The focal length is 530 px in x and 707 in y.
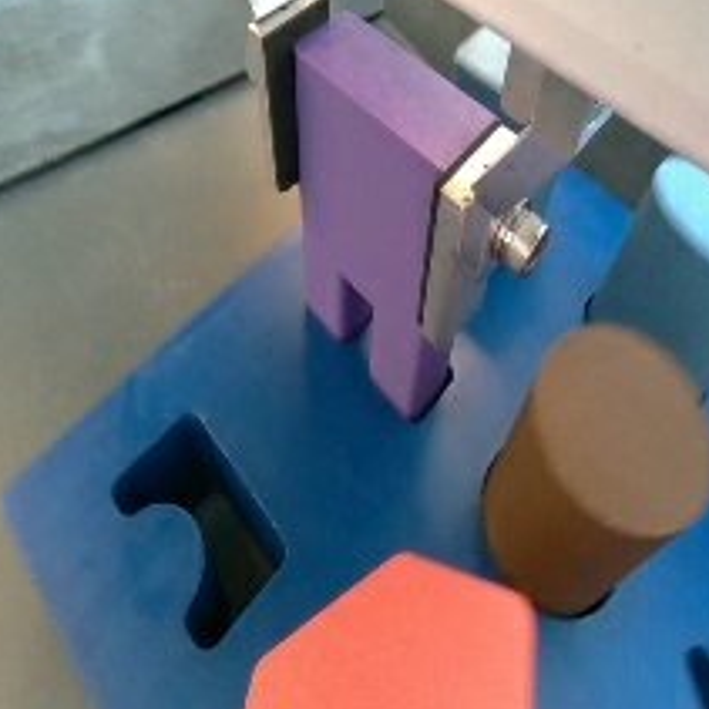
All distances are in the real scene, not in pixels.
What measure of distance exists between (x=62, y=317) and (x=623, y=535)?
24.0 centimetres

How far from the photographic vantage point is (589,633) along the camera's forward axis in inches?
5.84

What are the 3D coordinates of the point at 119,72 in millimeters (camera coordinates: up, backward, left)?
(121, -290, 134)

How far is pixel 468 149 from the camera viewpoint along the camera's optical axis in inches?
4.46

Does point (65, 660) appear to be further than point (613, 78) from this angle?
Yes

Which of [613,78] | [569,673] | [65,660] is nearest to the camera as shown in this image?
[613,78]

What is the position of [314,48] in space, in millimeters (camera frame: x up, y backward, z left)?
(58, -129, 10)

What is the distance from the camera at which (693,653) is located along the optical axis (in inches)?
5.95

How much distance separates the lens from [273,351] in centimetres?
18.3

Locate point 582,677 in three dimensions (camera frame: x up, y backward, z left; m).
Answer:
(-0.065, -0.144, -0.062)

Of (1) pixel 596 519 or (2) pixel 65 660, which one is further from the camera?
(2) pixel 65 660

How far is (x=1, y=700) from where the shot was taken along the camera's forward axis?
179 millimetres

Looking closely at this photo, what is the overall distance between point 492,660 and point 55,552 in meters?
0.124

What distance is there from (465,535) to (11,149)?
0.896ft

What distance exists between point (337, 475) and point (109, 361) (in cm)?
13.0

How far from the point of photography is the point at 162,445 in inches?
6.73

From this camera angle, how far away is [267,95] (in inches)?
5.25

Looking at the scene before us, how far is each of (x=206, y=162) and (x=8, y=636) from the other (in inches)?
7.63

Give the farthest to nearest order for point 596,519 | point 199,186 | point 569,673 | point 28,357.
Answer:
point 199,186 → point 28,357 → point 569,673 → point 596,519

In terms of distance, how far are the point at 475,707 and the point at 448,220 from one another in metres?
0.070

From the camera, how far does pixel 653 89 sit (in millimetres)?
66

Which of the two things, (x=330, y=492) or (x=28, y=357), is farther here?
(x=28, y=357)

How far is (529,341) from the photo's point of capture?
0.190m
